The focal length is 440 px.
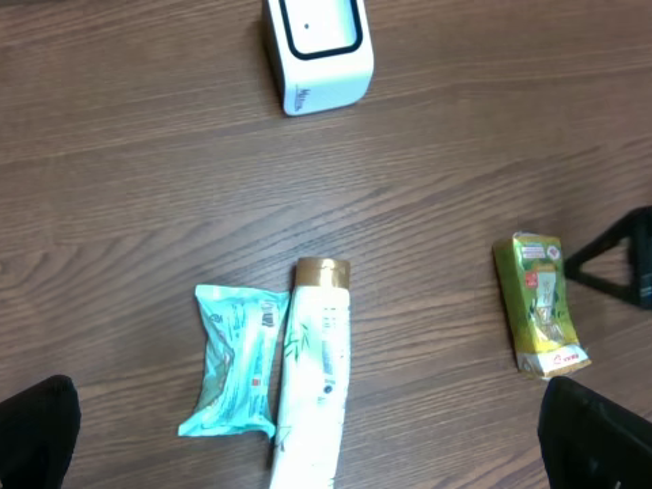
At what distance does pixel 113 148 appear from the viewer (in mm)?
413

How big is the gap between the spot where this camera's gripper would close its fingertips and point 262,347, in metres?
0.29

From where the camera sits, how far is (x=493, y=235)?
47.4 cm

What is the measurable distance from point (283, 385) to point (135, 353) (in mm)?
134

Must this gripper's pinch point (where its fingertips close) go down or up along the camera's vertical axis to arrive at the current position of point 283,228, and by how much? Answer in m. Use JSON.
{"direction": "up", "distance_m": 0.049}

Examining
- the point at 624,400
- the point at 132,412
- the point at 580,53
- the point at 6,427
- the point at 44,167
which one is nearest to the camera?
the point at 6,427

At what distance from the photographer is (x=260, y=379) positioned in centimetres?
36.6

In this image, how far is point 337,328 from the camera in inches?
14.63

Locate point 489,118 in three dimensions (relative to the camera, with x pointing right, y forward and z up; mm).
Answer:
(182, 502, 140)

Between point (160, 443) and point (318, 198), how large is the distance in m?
0.27

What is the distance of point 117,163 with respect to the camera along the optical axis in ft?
1.35

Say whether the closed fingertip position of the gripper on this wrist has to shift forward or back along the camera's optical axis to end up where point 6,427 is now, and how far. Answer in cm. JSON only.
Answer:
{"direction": "back", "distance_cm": 2.5}

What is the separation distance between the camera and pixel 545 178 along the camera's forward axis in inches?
19.73

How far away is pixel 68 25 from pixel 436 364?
0.50 meters

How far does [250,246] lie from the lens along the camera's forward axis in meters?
0.42

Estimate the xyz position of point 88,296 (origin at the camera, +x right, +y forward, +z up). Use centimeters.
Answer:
(-21.2, 38.1, -4.7)

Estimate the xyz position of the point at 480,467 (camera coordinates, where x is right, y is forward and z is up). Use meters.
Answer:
(0.145, 0.422, -0.212)

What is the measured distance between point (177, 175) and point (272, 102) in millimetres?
124

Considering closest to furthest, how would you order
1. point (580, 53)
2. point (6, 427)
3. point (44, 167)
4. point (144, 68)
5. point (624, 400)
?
1. point (6, 427)
2. point (44, 167)
3. point (144, 68)
4. point (624, 400)
5. point (580, 53)

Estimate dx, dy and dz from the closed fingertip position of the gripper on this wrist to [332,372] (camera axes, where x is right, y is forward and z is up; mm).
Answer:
(11, 269, -72)

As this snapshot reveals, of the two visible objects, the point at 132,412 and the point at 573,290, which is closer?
the point at 132,412

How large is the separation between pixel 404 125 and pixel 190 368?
1.074 feet

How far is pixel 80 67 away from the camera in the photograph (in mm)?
422

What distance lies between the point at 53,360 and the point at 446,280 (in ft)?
1.22

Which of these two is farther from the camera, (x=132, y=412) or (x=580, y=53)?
(x=580, y=53)

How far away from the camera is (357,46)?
16.14 inches

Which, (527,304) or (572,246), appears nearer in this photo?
(527,304)
